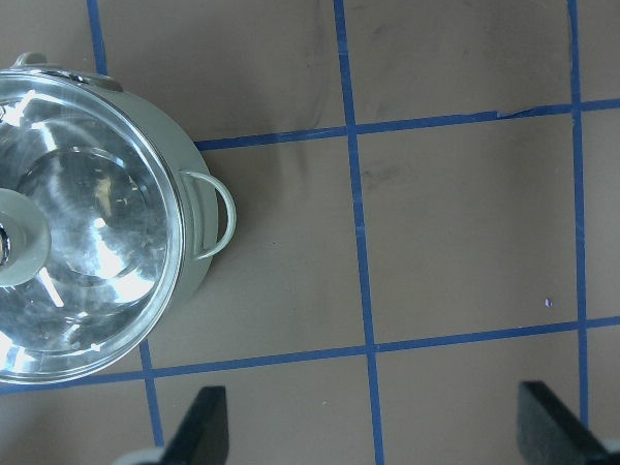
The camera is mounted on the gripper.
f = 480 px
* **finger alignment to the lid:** Left by 24.4 cm, up by 3.0 cm
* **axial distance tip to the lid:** 29.9 cm
